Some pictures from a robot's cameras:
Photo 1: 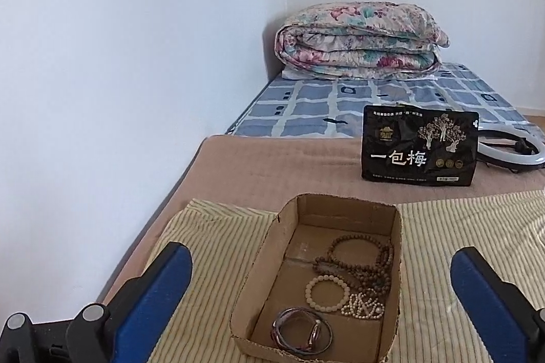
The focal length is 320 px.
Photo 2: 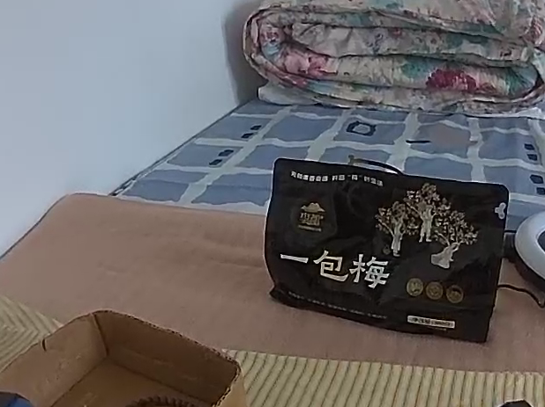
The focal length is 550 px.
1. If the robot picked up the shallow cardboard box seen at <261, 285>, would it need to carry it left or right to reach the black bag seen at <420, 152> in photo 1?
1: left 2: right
2
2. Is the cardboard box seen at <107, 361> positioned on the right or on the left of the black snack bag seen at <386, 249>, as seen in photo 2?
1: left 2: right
1
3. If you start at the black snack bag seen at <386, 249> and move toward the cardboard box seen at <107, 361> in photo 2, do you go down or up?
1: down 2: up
1
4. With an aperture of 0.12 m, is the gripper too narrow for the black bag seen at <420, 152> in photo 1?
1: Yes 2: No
1
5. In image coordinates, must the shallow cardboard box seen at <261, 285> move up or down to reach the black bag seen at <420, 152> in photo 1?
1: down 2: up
2
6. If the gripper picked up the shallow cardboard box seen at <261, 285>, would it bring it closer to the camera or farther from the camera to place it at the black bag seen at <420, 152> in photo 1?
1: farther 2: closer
1
